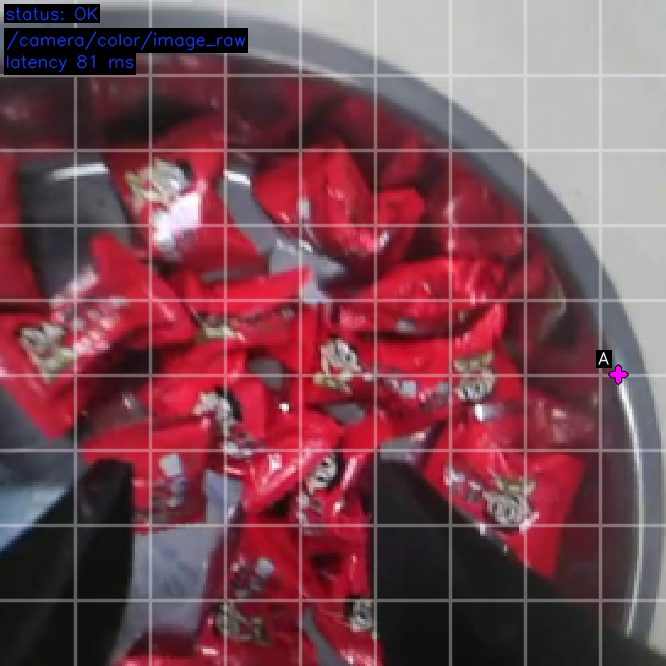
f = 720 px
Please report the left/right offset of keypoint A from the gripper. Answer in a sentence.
The lateral move that lines the hand up with keypoint A is 0.085 metres right.

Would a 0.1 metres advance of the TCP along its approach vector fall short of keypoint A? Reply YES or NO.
NO

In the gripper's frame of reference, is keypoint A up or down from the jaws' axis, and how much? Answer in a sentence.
The up/down move of the end effector in its own frame that lines it up with keypoint A is 0.001 metres up.

